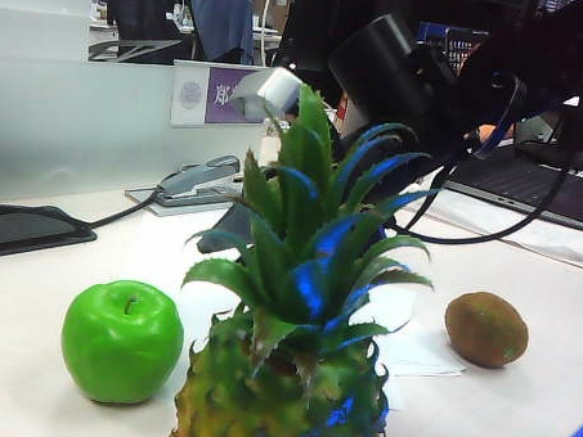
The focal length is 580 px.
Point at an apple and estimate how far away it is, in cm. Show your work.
Location: (122, 333)
Edges: (122, 280), (122, 402)
Span in the image = 402 − 280 = 122 px
Actual span ≈ 8.0 cm
Depth = focal length × actual span ÷ span in the image = 580 × 8.0 ÷ 122 = 38.0 cm
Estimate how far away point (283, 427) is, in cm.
23.9
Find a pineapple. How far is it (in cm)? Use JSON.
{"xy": [282, 401], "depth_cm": 23.8}
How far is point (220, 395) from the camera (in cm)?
24.7
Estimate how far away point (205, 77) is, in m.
0.820
